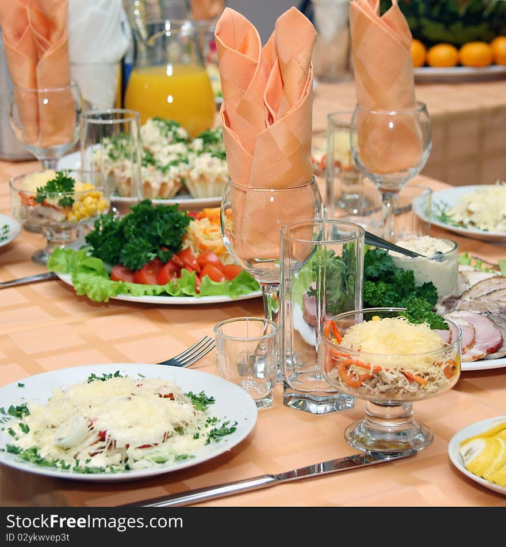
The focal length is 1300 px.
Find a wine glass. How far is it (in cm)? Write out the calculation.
Location: (263, 230)
Edge pixels: (265, 317), (272, 188)
Size in pixels = sqrt((272 - 265)^2 + (317 - 188)^2) = 129 px
Physical size: about 9.8 cm
Depth = focal length * physical size / size in pixels = 1300 * 9.8 / 129 = 98.8 cm
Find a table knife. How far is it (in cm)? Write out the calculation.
Location: (271, 479)
Edge pixels: (122, 505), (414, 449)
Size in pixels = sqrt((414 - 122)^2 + (505 - 449)^2) = 297 px
Physical size: about 19.8 cm
Depth = focal length * physical size / size in pixels = 1300 * 19.8 / 297 = 86.7 cm
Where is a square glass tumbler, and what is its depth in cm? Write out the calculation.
Location: (314, 303)
Edge pixels: (303, 410), (328, 219)
Size in pixels = sqrt((328 - 303)^2 + (410 - 219)^2) = 193 px
Physical size: about 14.2 cm
Depth = focal length * physical size / size in pixels = 1300 * 14.2 / 193 = 95.6 cm
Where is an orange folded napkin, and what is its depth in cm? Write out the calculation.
Location: (267, 123)
Edge pixels: (267, 258), (277, 19)
Size in pixels = sqrt((277 - 267)^2 + (258 - 19)^2) = 239 px
Physical size: about 18.0 cm
Depth = focal length * physical size / size in pixels = 1300 * 18.0 / 239 = 97.9 cm
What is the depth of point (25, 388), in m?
0.958
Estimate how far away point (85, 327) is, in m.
1.133
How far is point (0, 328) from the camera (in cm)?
112.8
